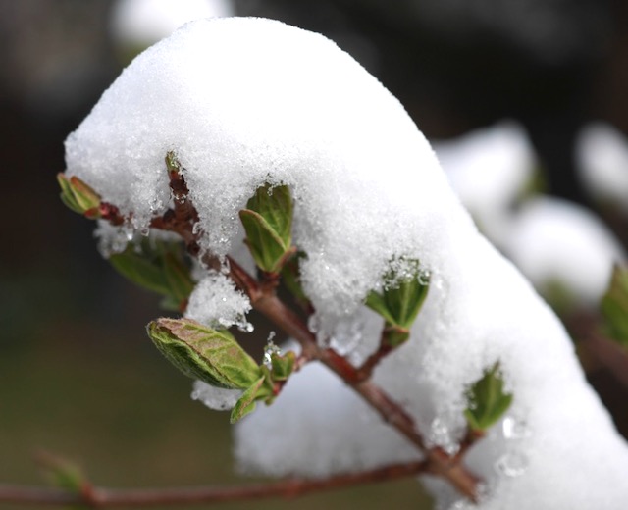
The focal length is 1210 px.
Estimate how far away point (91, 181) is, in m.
0.222
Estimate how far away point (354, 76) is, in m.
0.216
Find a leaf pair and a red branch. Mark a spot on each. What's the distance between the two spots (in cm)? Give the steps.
Leaf pair: pixel (219, 361), depth ~ 20.8 cm
Red branch: pixel (312, 348), depth ~ 22.6 cm
Gap in the image plane ~ 1.6 cm
Depth gap = 22.6 - 20.8 = 1.8 cm
Total distance = sqrt(gap in the image plane**2 + depth gap**2) = sqrt(1.6**2 + 1.8**2) = 2.4 cm
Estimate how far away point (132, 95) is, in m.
0.215
